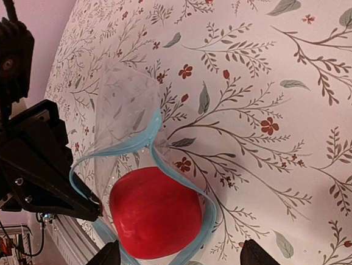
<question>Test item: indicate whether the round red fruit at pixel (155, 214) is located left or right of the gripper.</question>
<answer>left</answer>
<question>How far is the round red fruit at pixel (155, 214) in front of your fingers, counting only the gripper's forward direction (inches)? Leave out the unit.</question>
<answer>1.5</answer>
